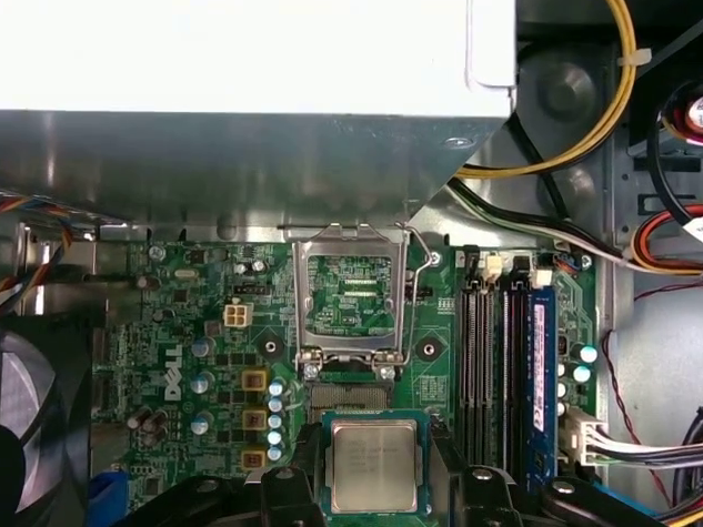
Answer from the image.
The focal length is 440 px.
1. ok so the power supply at pixel (x=251, y=142) and the cpu at pixel (x=372, y=466), which one is further away from the camera in this shot
cpu
2. Farther one, the black fan at pixel (x=28, y=418) or the bare socket at pixel (x=350, y=397)?
bare socket
3. Compare the depth of the green motherboard at pixel (x=218, y=331) and the point at (x=318, y=462); which is closer to the camera?
point at (x=318, y=462)
4. Is the point at (x=176, y=352) nearer the camera than the point at (x=77, y=277) is? (yes/no)
no
5. In the actual world, the black fan at pixel (x=28, y=418) is how far from the power supply at pixel (x=251, y=142) (centimeters)?
13.8
6. Guess how far the point at (x=550, y=196) is from the lens. [centimeters]
22.3
7. Length of the straight line joining the green motherboard at pixel (x=218, y=331) and the bare socket at pixel (x=350, y=397) (centimeters)?
7.0
